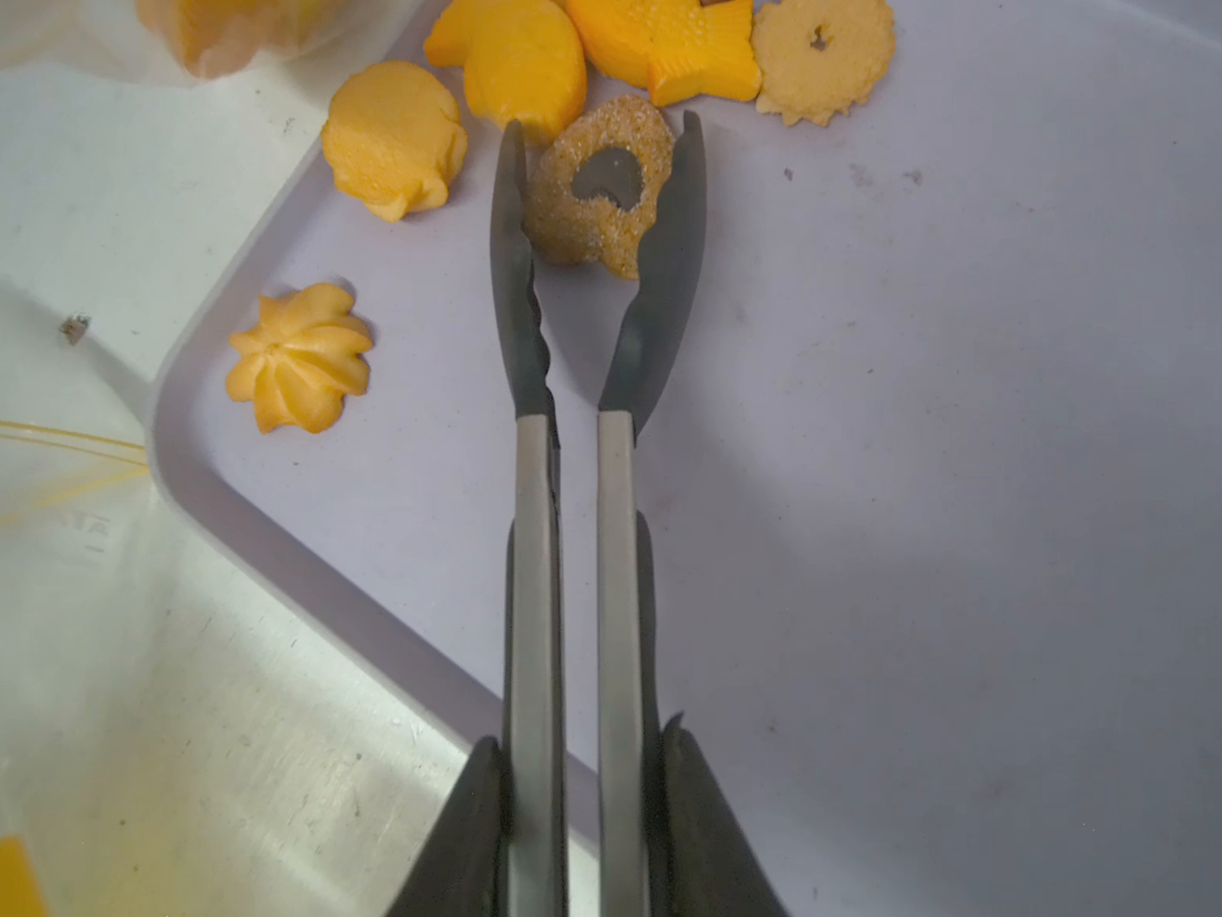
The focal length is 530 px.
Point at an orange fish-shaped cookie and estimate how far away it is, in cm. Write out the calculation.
Location: (673, 45)
Edges: (581, 38), (749, 38)
Apparent span = 749 − 581 = 168 px
Physical span ≈ 4.8 cm
Depth = focal length × physical span / apparent span = 530 × 4.8 / 168 = 15.1 cm
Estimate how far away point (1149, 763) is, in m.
0.125
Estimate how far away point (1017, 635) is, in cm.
13.3
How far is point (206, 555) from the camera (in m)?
0.157
